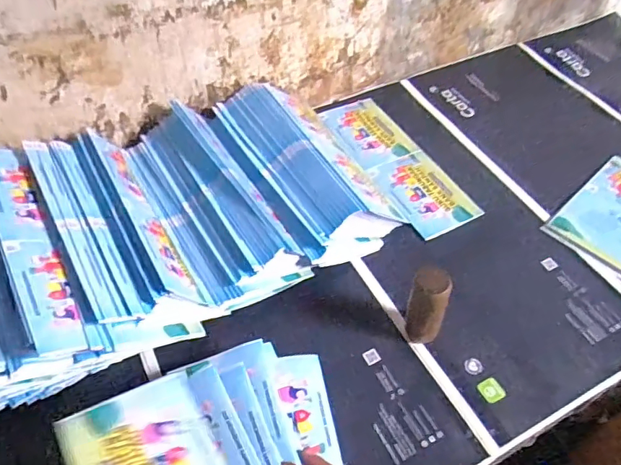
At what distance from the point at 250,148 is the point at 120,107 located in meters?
0.193

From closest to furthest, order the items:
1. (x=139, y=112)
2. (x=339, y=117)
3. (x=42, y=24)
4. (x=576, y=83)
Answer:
(x=42, y=24) → (x=139, y=112) → (x=339, y=117) → (x=576, y=83)

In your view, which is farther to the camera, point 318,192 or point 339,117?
point 339,117

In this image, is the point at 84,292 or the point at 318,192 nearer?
the point at 84,292

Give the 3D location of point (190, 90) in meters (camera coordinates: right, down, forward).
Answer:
(-0.178, -0.212, 0.757)

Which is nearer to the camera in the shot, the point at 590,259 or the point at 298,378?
the point at 298,378

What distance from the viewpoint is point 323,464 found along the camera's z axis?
18.16 inches

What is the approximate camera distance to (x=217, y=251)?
24.08 inches

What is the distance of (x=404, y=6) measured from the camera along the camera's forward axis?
0.844 m

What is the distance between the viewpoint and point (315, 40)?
2.630 feet

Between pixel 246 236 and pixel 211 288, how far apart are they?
0.247 ft

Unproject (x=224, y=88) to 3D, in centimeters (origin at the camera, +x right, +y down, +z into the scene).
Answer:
(-13.3, -22.2, 77.9)

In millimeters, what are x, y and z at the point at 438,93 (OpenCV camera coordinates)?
(235, -254, 907)

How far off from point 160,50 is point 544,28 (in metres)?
0.819

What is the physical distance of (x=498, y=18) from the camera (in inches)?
38.14

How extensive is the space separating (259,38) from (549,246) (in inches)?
20.26

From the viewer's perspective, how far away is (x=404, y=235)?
2.264 feet

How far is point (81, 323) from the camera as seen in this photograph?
50.4cm

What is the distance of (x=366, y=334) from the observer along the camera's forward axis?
1.912 feet

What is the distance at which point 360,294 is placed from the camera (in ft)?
2.046

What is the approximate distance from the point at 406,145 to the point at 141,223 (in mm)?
436

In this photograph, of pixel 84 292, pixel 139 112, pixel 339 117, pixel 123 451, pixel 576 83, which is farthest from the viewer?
pixel 576 83

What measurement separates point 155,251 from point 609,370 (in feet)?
1.773
